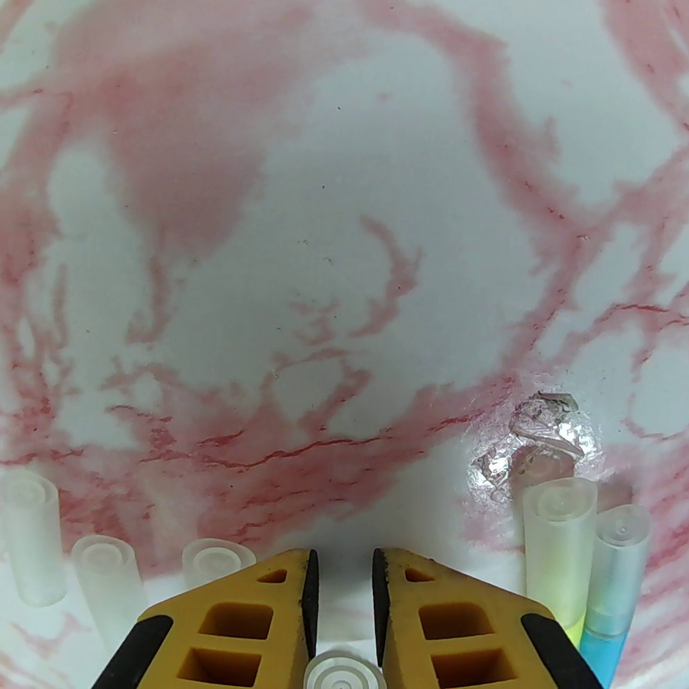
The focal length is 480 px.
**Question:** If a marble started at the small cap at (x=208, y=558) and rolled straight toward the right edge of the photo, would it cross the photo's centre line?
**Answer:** Yes.

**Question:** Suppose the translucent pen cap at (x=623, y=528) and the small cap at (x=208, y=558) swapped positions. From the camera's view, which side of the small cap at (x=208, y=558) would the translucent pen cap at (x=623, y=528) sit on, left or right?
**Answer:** Left.

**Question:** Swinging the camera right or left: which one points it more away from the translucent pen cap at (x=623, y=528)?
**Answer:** Left.

